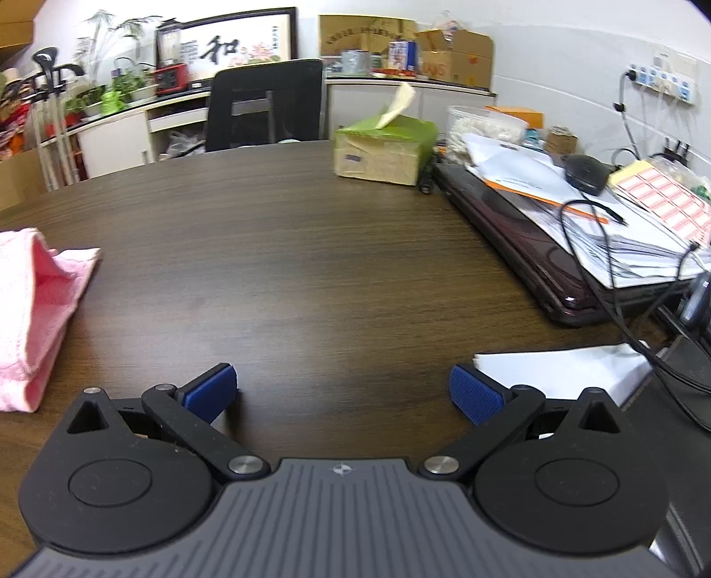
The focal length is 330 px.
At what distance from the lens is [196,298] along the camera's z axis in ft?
0.649

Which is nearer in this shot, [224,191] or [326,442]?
[326,442]

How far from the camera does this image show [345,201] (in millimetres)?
308

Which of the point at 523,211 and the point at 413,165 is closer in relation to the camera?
the point at 523,211

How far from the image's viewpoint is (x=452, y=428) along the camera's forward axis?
5.17 inches

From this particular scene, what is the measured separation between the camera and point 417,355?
0.540 feet

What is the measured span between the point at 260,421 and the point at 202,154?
47.4 cm

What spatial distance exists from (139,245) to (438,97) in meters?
1.507

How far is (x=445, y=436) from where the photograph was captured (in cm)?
12.9

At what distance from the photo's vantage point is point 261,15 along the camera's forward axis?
53.23 inches

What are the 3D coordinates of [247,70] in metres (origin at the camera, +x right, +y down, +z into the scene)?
(-0.326, -0.711, 0.867)

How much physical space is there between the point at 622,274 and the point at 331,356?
0.197 m

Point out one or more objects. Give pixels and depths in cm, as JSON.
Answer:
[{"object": "mouse", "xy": [587, 174], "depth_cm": 27.7}, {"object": "dark laptop", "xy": [533, 249], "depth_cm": 19.7}, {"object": "green tissue box", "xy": [385, 149], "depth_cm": 32.8}]

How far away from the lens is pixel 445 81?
1.370 m

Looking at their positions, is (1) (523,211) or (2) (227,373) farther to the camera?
(1) (523,211)

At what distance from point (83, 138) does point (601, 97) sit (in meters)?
2.178

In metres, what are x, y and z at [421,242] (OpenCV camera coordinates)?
(0.056, -0.037, 0.250)

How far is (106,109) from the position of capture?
1092mm
